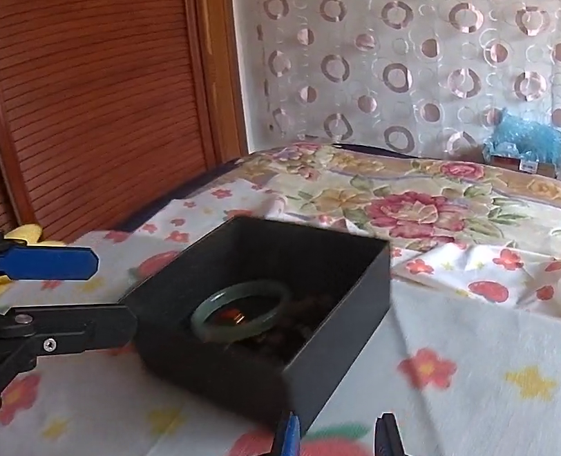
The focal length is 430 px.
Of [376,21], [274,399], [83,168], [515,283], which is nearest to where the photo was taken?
[274,399]

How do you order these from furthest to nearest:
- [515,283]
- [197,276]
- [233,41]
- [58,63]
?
[233,41] > [58,63] > [515,283] > [197,276]

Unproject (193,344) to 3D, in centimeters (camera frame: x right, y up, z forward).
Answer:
(-4.6, -5.8, 21.1)

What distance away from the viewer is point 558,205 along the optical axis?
1.032m

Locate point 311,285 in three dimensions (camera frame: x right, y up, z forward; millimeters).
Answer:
(22, -41, 303)

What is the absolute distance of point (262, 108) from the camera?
2395 mm

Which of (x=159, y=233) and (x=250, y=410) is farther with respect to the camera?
(x=159, y=233)

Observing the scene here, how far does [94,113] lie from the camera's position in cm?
103.9

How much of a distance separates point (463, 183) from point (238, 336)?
1.112m

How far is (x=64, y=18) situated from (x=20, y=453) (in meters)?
1.028

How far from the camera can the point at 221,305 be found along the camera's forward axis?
31.5cm

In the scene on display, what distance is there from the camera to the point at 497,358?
9.17 inches

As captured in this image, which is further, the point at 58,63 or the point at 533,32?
the point at 533,32

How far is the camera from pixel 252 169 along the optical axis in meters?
1.352

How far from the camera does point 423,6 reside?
1.730m

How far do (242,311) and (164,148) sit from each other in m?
1.083

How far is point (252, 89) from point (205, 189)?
1.346 meters

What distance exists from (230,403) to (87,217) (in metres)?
0.981

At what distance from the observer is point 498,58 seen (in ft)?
5.497

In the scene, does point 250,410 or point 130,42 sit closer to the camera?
point 250,410

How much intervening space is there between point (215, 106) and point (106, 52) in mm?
497

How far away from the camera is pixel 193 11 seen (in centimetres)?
125.3

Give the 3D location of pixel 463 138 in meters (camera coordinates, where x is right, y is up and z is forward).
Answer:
(0.865, 0.471, 1.924)
